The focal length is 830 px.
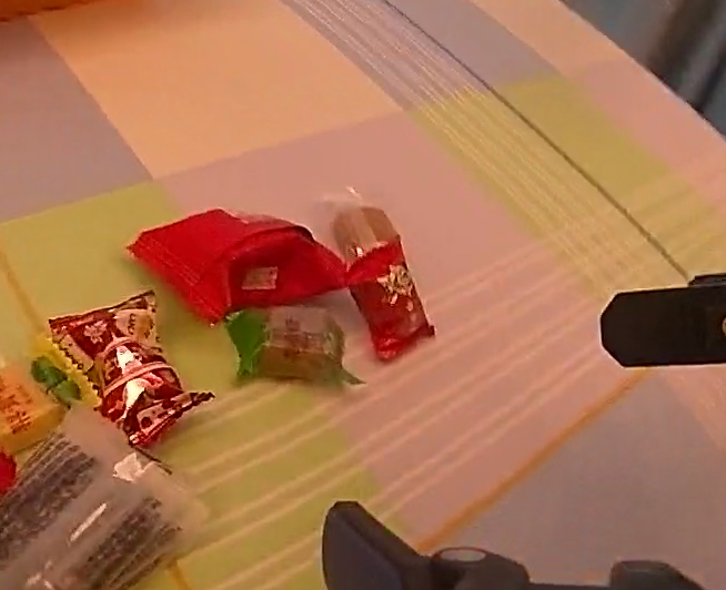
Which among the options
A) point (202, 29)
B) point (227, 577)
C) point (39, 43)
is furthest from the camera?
point (202, 29)

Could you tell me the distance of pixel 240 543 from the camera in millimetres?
221

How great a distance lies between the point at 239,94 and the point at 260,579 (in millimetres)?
229

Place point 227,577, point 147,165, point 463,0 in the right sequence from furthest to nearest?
point 463,0
point 147,165
point 227,577

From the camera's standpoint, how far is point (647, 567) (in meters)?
0.10

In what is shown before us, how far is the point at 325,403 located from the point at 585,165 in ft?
0.76

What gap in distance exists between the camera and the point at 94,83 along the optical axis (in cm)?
34.2

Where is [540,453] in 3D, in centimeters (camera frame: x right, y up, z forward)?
(6.3, -5.3, 28.1)

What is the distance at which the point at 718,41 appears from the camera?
1.28m

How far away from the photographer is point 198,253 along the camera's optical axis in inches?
10.37

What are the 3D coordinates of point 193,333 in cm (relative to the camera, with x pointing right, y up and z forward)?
(-5.5, -1.2, 26.5)

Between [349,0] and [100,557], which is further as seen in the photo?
[349,0]

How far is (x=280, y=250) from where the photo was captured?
27.4cm

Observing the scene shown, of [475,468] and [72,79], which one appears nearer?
[475,468]

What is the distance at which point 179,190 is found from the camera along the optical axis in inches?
12.26

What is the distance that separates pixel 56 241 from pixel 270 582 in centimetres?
14.0

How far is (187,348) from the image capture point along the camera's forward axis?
0.854ft

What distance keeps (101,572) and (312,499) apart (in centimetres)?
7.3

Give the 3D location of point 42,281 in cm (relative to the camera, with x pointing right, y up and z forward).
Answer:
(-10.5, 0.5, 25.9)

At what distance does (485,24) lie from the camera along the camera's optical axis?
1.663 feet

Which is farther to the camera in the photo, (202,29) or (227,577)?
(202,29)

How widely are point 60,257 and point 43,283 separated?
14 millimetres

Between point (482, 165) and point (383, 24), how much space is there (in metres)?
0.12
